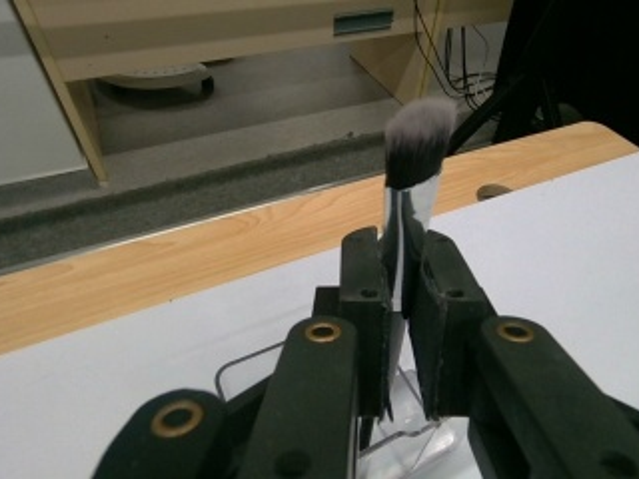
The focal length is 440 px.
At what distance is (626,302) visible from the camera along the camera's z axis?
1.126 feet

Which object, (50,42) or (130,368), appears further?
(50,42)

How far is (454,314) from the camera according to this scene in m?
0.08

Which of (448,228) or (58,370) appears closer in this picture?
(58,370)

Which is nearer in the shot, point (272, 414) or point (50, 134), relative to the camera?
point (272, 414)

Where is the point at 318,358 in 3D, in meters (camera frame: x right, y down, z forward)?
(0.000, 0.018, 0.066)

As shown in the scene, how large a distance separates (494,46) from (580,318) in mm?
1713

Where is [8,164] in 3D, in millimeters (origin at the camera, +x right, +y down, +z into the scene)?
(-856, -207, 1255)

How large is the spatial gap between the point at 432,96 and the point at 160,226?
3.756ft

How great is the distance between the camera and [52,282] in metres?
0.38

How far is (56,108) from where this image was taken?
1.19m

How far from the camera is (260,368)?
30.6 cm

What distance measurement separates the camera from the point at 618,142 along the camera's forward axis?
54.1 cm

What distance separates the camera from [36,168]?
4.234 ft

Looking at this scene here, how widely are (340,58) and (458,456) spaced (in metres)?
2.04

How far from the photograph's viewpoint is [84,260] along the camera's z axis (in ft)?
1.30

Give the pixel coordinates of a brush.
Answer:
(416, 150)

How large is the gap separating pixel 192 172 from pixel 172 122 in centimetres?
32.0
